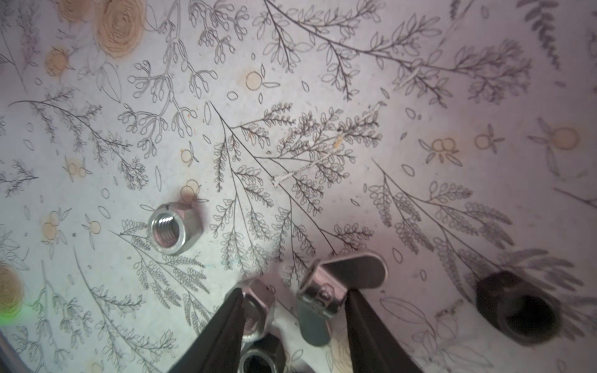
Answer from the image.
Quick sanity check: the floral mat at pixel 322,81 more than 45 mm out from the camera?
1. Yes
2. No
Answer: 1
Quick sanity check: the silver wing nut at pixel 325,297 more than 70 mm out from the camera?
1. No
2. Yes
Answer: 2
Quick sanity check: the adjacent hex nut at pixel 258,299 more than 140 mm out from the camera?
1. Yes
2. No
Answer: 2
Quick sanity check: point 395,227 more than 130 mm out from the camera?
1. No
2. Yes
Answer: 1
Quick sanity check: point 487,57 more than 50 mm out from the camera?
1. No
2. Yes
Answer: 2
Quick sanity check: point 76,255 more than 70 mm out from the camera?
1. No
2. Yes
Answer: 2
